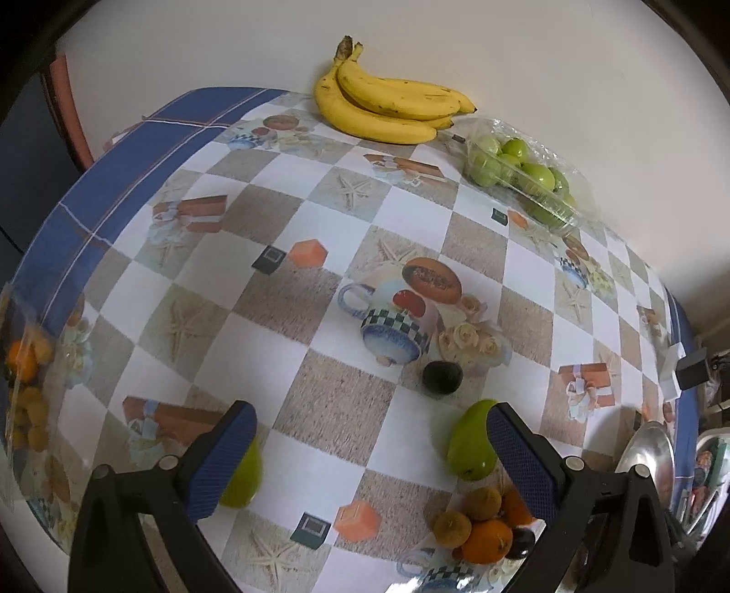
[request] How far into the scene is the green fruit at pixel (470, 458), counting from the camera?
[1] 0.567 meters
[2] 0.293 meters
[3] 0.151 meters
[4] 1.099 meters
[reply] [3] 0.151 meters
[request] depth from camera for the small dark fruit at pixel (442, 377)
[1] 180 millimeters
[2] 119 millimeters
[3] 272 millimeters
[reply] [1] 180 millimeters
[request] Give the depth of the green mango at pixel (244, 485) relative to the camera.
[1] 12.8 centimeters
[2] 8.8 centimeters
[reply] [1] 12.8 centimeters
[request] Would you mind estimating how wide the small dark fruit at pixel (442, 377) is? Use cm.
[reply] 2.8 centimeters
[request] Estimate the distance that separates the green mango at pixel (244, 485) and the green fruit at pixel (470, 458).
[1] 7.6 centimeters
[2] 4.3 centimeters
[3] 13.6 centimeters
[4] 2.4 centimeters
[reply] [3] 13.6 centimeters
